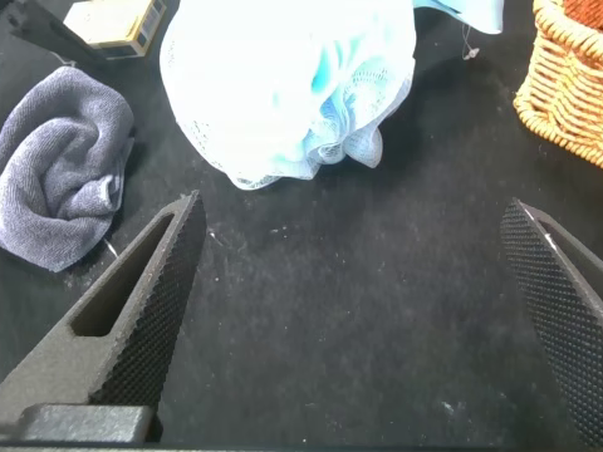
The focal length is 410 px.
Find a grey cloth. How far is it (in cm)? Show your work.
Location: (50, 187)
Edge pixels: (17, 254), (102, 84)
Size in the image = sqrt((102 - 17)^2 + (254 - 84)^2) = 190 px
Real size ≈ 12.5 cm
Distance from the camera = focal length * real size / size in the image = 410 * 12.5 / 190 = 27.0 cm
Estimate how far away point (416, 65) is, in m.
0.265
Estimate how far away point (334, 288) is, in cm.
21.6
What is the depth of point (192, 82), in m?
0.211
